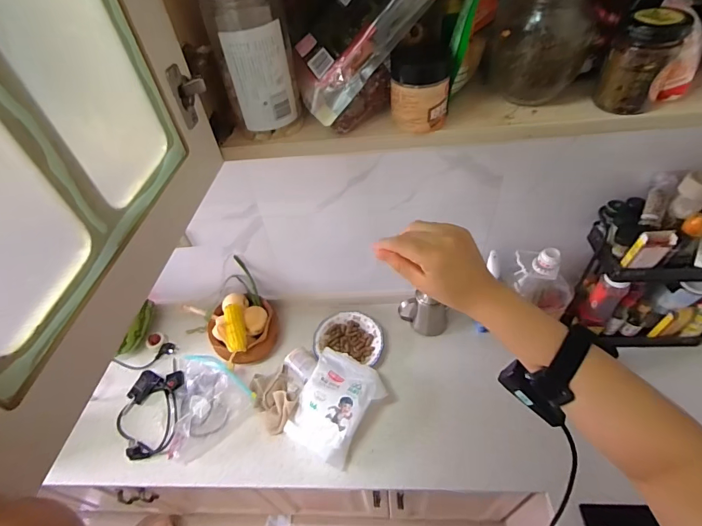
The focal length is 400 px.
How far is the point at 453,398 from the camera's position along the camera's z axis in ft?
3.229

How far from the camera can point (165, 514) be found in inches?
47.87

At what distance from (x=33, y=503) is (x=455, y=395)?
35.29 inches

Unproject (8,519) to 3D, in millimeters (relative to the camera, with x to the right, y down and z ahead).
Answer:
(-178, 132, 204)

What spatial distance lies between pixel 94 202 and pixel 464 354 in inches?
35.02

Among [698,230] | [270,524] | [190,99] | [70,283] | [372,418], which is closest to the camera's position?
[70,283]

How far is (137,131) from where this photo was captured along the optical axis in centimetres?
32.2

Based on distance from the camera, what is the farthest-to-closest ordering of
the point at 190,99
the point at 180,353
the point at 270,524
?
the point at 270,524 > the point at 180,353 > the point at 190,99

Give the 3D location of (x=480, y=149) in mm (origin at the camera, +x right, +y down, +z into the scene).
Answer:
(267, -239, 826)

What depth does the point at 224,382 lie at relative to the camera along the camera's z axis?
0.976 metres

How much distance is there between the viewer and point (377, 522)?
126.2 cm

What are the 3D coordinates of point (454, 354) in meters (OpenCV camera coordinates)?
(0.252, 0.221, 1.007)

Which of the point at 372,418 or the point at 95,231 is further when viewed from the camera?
the point at 372,418

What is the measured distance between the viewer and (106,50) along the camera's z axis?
28.0cm

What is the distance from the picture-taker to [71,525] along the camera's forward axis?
23.0 centimetres

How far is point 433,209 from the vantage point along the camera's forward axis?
0.957 metres

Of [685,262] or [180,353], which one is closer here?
[685,262]

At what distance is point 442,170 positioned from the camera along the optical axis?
2.869 feet

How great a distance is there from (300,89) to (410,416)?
32.43 inches

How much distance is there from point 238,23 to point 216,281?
96.0 cm

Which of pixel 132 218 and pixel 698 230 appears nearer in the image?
pixel 132 218

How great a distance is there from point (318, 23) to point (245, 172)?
476mm

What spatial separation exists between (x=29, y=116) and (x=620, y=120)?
530mm
